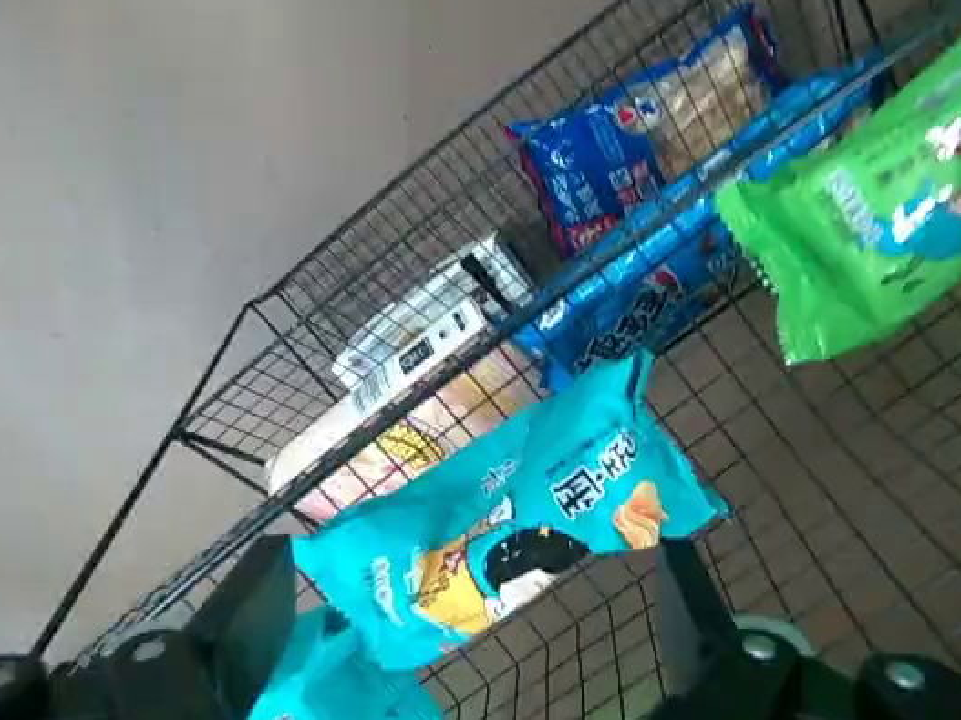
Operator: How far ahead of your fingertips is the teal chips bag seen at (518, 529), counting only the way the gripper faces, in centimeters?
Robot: 2.2 cm
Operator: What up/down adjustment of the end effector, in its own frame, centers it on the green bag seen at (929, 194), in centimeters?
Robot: up: 7.9 cm
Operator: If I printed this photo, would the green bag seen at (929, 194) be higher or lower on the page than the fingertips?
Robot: higher
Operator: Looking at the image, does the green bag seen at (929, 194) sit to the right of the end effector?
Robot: yep
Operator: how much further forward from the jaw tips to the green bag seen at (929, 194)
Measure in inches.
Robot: 0.6 in
